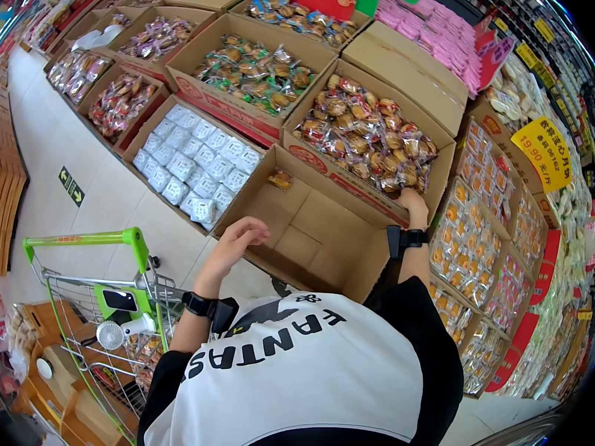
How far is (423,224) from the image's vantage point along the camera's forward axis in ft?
1.35

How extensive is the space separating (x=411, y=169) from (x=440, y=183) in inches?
3.71

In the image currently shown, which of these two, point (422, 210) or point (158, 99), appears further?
point (158, 99)

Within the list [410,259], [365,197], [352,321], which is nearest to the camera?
[352,321]

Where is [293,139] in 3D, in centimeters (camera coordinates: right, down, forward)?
(-0.6, -17.5, 45.8)

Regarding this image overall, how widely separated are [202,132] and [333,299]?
1.873 ft

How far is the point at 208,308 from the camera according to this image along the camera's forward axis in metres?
0.35

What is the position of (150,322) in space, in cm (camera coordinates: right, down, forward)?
(-44.1, 31.5, 54.4)

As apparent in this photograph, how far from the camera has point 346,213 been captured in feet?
2.23

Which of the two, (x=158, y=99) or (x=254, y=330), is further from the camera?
(x=158, y=99)

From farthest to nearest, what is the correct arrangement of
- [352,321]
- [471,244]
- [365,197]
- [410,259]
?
[471,244], [365,197], [410,259], [352,321]

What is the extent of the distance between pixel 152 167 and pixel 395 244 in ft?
2.26

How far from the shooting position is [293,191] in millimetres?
672

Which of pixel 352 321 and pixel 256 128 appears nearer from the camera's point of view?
pixel 352 321

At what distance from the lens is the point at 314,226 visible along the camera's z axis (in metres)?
0.67

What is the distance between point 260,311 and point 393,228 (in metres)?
0.31

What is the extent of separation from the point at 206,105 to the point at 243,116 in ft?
0.50

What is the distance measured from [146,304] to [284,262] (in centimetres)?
46.1

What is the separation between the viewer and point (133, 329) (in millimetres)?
498

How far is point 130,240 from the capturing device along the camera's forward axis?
13.58 inches

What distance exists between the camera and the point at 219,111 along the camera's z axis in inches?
22.46

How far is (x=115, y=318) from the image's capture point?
1.668 feet

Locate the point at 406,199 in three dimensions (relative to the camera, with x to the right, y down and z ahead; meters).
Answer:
(0.234, -0.048, 0.449)
